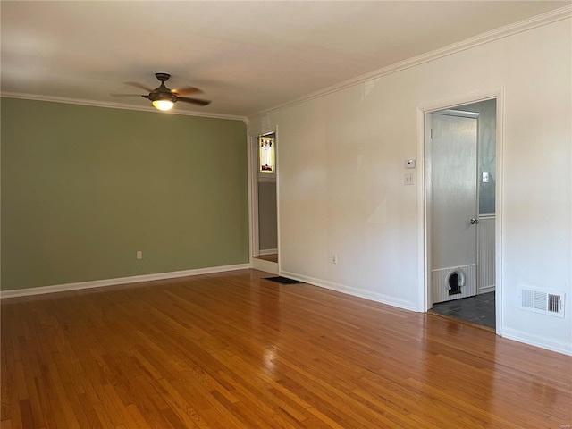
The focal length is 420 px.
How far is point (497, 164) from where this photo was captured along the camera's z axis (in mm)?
3516

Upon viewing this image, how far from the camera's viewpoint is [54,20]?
312 cm

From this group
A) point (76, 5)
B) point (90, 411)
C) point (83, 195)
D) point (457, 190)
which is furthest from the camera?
point (83, 195)

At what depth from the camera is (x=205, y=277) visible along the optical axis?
6469mm

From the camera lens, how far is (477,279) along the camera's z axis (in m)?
4.98

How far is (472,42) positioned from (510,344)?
256 centimetres

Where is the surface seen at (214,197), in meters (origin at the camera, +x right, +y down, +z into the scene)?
(-1.17, -0.29, 6.88)

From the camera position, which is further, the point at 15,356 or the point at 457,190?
the point at 457,190

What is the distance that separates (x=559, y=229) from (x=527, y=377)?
3.76ft

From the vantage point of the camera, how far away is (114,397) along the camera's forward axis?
2.57 meters

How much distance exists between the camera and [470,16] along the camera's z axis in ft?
10.3

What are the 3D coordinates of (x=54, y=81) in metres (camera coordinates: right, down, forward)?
(-2.67, -1.53, 4.79)

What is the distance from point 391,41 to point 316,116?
6.43 feet

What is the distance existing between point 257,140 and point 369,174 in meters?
2.91

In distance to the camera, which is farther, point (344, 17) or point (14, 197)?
point (14, 197)

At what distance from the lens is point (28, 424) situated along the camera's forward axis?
2.28 m

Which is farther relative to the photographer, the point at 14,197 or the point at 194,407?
the point at 14,197

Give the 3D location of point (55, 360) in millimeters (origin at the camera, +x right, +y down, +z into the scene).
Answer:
(-1761, 1118, 3184)

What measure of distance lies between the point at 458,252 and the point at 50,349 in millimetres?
4209

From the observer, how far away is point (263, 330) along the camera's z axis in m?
3.83

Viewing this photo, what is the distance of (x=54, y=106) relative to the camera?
5.56m

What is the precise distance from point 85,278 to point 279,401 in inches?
171

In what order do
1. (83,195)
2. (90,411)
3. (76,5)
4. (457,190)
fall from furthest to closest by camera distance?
(83,195)
(457,190)
(76,5)
(90,411)
